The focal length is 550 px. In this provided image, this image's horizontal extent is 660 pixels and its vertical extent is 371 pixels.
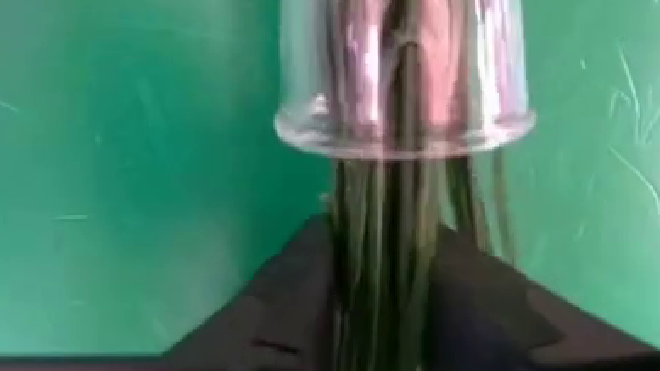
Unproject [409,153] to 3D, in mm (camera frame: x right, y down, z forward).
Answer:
(13, -5, 89)

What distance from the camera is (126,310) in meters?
0.117

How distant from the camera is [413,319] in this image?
3.53 inches

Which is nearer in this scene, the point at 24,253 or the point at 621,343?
the point at 621,343

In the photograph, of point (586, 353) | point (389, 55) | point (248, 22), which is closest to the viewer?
point (586, 353)

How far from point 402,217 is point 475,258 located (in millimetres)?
13

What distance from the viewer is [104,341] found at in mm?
118

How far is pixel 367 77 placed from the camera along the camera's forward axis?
0.295ft

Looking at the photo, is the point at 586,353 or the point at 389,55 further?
the point at 389,55

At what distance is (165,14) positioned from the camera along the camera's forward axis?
4.16 inches

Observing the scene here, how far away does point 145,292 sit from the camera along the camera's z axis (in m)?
0.118

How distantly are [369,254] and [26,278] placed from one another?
0.233 feet

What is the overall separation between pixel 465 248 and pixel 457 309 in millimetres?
15

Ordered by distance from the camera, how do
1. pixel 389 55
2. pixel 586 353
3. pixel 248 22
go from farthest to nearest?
pixel 248 22
pixel 389 55
pixel 586 353

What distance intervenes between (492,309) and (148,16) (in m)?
0.081

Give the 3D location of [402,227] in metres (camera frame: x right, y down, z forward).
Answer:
(0.011, 0.007, 0.089)

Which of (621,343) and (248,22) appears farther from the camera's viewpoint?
(248,22)

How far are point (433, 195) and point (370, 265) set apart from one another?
15 mm

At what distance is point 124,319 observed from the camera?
0.118 m

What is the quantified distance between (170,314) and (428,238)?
62 millimetres

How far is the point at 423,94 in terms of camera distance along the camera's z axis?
0.090 meters

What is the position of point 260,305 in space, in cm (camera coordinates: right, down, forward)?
(-0.9, 1.5, 6.9)

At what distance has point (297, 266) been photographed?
0.081 metres
